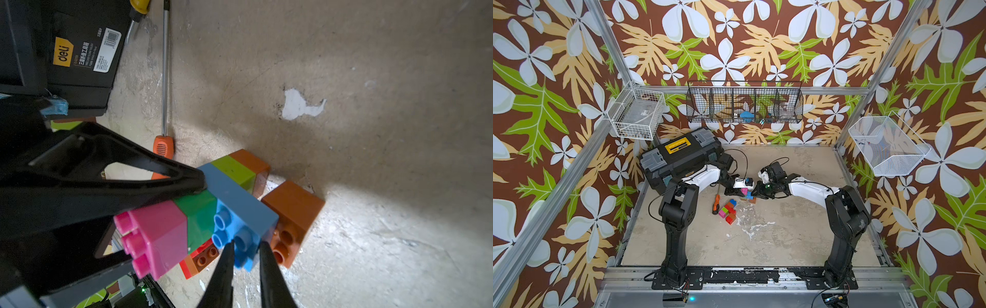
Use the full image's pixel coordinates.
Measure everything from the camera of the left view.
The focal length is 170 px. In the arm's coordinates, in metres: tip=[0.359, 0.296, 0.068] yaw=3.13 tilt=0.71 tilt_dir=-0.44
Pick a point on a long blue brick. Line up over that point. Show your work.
Long blue brick: pixel (239, 200)
Going straight down, the gripper lands at: (246, 252)
Offset right in the image ≈ -0.011 m
Offset up in the image ≈ 0.023 m
Image right, in the arm's axes = (cos(yaw), sin(yaw)) = (cos(3.13), sin(3.13)) = (-1.000, 0.012)
Image up, in the arm's axes = (-sin(yaw), cos(yaw)) = (-0.012, -1.000)
Move = offset right × image right + offset up × image up = -0.011 × (-1.000, 0.012) + 0.023 × (-0.012, -1.000) = (0.011, -0.023) m
New position = tip + move = (0.359, 0.296) + (0.011, -0.023) = (0.370, 0.273) m
Length of the move = √(0.011² + (-0.023)²) = 0.025 m
Lined up to begin with (within 0.02 m)? 0.025 ≥ 0.02, so no
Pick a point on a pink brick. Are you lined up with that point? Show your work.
Pink brick: pixel (160, 233)
Going straight down, the gripper lands at: (246, 252)
Offset right in the image ≈ -0.025 m
Offset up in the image ≈ 0.019 m
Image right, in the arm's axes = (cos(yaw), sin(yaw)) = (cos(3.13), sin(3.13)) = (-1.000, 0.012)
Image up, in the arm's axes = (-sin(yaw), cos(yaw)) = (-0.012, -1.000)
Move = offset right × image right + offset up × image up = -0.025 × (-1.000, 0.012) + 0.019 × (-0.012, -1.000) = (0.025, -0.019) m
New position = tip + move = (0.359, 0.296) + (0.025, -0.019) = (0.384, 0.277) m
Length of the move = √(0.025² + (-0.019)²) = 0.031 m
Lined up (within 0.02 m)? 0.031 ≥ 0.02, so no
